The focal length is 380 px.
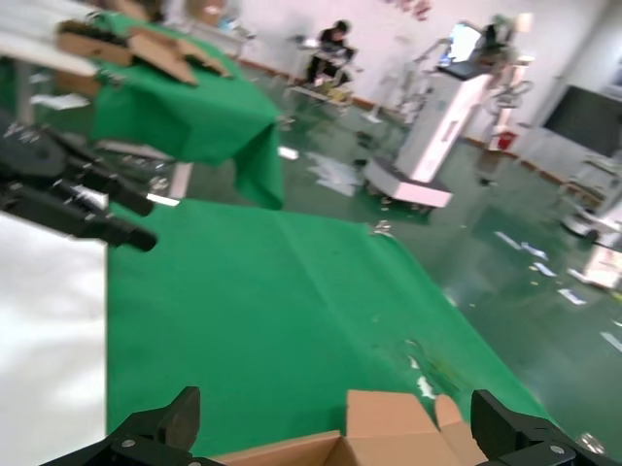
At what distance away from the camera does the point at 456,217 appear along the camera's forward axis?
333.8 centimetres

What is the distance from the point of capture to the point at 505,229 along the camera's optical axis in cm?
355.2

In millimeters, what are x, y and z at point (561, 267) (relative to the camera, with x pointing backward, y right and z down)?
(-3264, 2148, 277)

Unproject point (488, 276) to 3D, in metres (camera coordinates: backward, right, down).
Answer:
(-2.634, 1.217, 0.283)

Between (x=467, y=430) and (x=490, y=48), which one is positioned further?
(x=490, y=48)

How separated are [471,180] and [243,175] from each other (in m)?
3.80

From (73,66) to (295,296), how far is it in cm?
109.1

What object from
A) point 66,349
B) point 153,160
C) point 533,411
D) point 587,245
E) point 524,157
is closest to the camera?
point 66,349

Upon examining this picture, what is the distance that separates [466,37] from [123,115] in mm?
4636

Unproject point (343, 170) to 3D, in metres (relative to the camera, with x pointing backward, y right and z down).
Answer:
(-3.269, 0.261, -0.558)

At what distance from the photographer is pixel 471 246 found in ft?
9.73

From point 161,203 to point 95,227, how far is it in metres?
0.32

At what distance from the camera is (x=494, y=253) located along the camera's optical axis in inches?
118.07

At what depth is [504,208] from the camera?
13.354 feet

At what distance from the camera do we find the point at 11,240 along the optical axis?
1.441 feet

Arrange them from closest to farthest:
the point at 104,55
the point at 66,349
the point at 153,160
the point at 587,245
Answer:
1. the point at 66,349
2. the point at 104,55
3. the point at 153,160
4. the point at 587,245

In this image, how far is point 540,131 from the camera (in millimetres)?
5560

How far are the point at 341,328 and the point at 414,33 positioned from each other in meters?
5.05

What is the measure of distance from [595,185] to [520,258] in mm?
2836

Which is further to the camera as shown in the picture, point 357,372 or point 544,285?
point 544,285

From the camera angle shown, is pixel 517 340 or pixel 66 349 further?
pixel 517 340

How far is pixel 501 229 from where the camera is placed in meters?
3.51

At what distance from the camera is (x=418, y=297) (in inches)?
27.29
